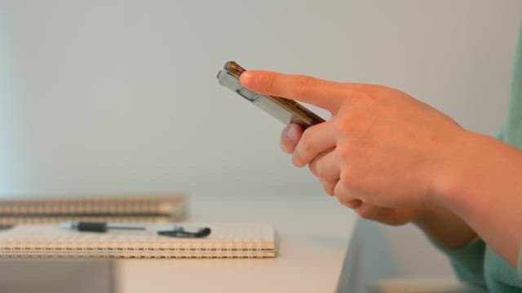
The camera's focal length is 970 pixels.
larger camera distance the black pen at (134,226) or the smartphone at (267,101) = black pen
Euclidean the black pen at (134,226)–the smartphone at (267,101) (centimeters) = 20.2
